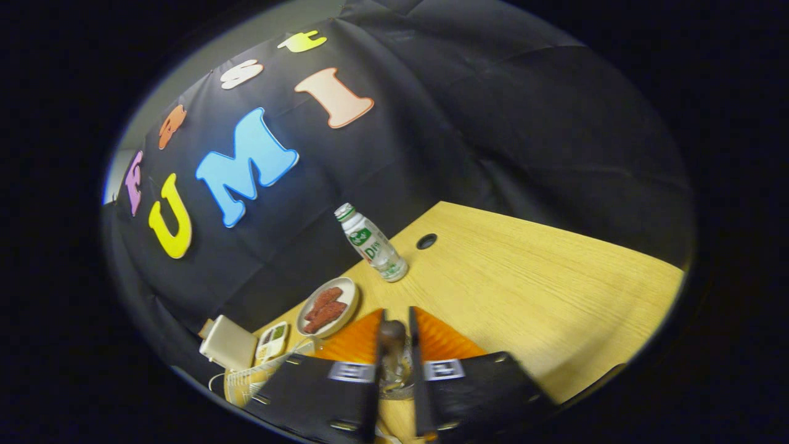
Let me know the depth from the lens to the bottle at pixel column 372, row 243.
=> 348mm.
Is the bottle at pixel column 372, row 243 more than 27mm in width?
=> Yes.
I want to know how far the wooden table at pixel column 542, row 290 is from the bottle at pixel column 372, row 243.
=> 280mm.
